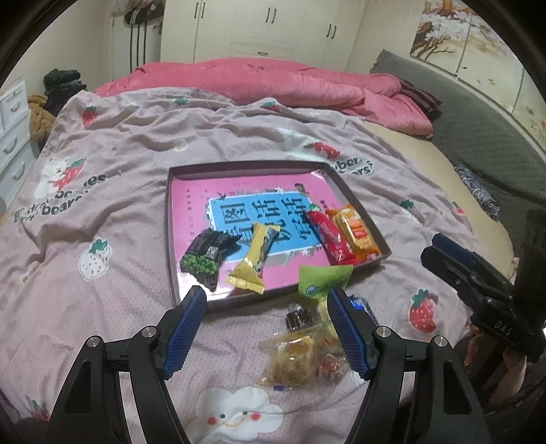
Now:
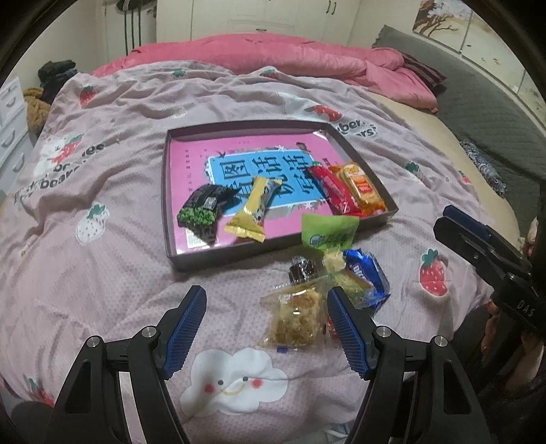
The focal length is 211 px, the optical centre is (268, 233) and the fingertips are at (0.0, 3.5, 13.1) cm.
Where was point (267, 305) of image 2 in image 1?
[265, 348]
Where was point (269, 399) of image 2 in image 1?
[266, 430]
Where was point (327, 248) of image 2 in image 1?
[322, 296]
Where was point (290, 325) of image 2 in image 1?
[286, 368]
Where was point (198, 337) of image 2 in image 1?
[202, 377]
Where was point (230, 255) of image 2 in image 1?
[231, 303]
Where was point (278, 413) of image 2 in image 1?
[274, 441]
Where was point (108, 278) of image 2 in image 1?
[114, 318]
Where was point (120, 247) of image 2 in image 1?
[125, 288]
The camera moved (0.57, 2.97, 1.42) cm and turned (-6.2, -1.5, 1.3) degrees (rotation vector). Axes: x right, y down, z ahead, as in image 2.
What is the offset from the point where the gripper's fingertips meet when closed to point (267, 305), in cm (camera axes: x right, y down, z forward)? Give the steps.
Same point in image 1: (265, 348)
Lens distortion: too large to triangulate
Depth: about 19.8 cm
Right of the camera = (x - centre x) * depth / focal length = (267 - 268) * 19.8 / 211 = -0.1 cm
Down from the camera = (y - centre y) * depth / focal length = (305 - 233) * 19.8 / 211 = 6.8 cm
From the fingertips = (right, down, depth) - fingertips = (-0.1, 6.8, 19.8) - (0.0, 3.5, 13.1) = (-0.1, 3.3, 6.7) cm
Is that point where the fingertips would close? no
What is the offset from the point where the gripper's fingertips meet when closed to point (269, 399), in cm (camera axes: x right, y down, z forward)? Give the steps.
Same point in image 1: (266, 430)
Lens distortion: too large to triangulate
Depth: about 14.6 cm
Right of the camera: about 0.1 cm
Down from the camera: about 14.8 cm
From the fingertips = (right, down, depth) - fingertips = (0.1, 14.8, 14.6) - (0.0, 3.5, 13.1) = (0.1, 11.3, 1.5) cm
Is that point where the fingertips would close? no
